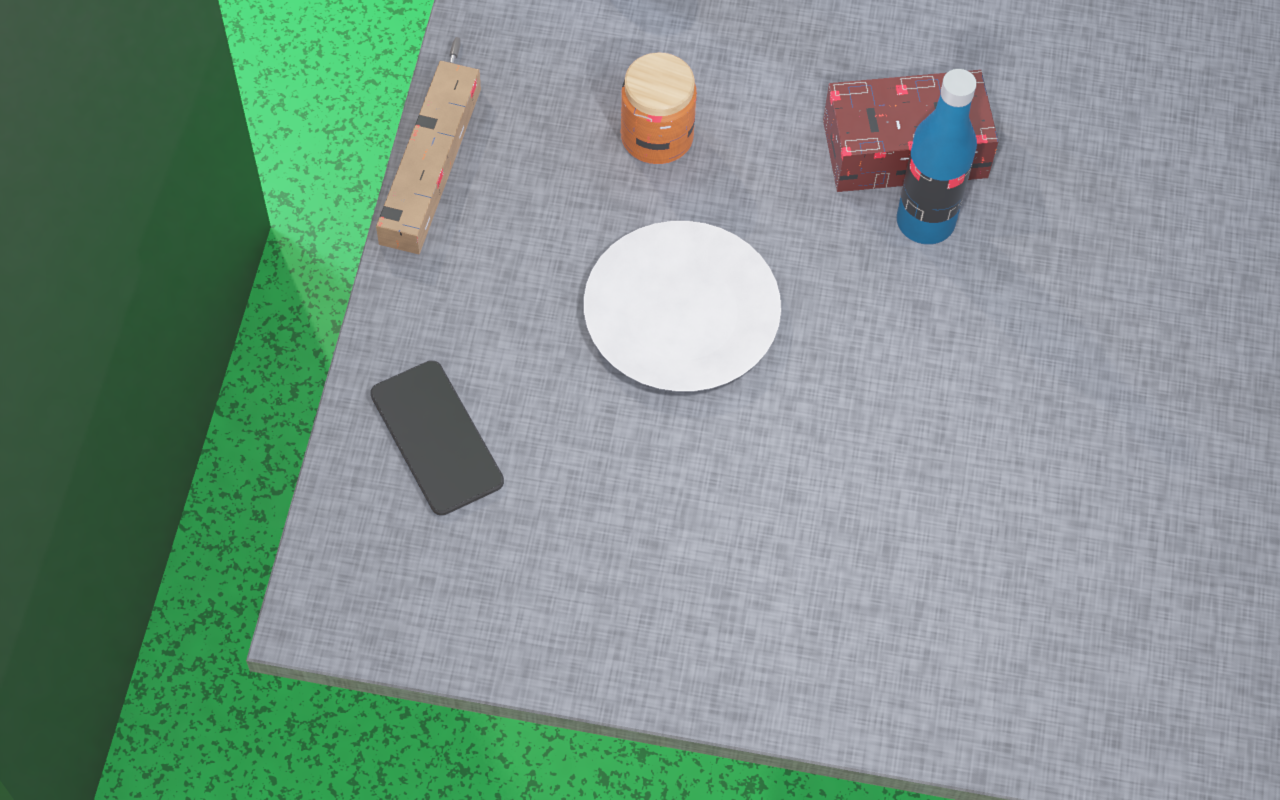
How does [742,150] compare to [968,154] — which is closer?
[968,154]

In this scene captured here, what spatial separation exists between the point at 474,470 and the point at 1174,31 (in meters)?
0.890

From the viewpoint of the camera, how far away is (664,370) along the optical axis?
84.97 inches

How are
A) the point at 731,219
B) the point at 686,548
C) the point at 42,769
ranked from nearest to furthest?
the point at 686,548
the point at 731,219
the point at 42,769

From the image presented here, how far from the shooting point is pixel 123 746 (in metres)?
2.904

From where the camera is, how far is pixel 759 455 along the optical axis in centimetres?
213.0

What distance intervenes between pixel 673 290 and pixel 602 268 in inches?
2.87

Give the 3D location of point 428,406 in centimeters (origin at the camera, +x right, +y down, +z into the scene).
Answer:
(-20.1, 0.6, 213.8)

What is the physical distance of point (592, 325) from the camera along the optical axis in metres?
2.173

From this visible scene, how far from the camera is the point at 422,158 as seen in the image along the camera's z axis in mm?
2237

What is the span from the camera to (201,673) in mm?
2953

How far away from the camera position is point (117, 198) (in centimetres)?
254.8

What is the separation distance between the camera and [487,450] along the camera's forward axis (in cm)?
211.8

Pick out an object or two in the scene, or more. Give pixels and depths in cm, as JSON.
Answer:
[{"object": "plate", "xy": [682, 306], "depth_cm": 220.0}, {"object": "box", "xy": [428, 157], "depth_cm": 223.7}]

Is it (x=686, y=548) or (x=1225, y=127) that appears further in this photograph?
(x=1225, y=127)

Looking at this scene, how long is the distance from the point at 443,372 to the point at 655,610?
1.032ft

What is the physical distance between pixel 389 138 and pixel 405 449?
1.322 metres

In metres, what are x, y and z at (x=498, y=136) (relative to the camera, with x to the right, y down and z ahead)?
(-0.144, -0.268, 2.294)
